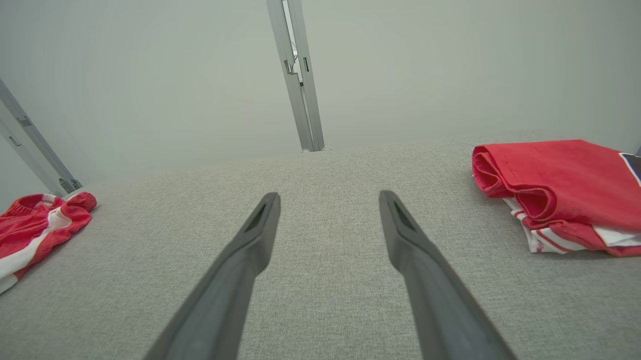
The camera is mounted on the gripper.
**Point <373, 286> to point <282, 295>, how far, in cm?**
~8.1 centimeters

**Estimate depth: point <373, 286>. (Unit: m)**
0.212 meters or so.

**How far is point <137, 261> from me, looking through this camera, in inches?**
Around 11.1 inches.

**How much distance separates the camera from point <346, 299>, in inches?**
About 8.2 inches.

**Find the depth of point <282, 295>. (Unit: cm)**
The depth is 21.9 centimeters.

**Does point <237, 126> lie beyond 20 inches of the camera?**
yes

